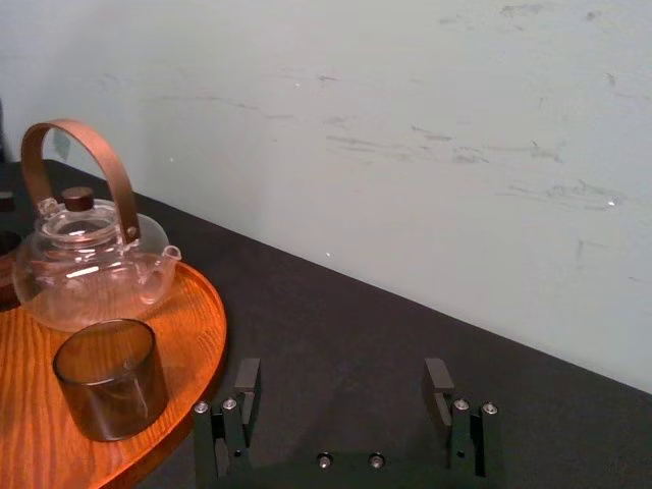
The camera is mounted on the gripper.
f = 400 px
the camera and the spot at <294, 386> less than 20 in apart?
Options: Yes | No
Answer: Yes
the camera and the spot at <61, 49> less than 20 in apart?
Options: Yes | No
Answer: No
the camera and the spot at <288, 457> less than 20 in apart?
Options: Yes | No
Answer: Yes
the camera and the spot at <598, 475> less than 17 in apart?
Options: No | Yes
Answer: Yes
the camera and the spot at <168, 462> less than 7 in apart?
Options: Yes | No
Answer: No
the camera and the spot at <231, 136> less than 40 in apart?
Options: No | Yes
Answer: Yes
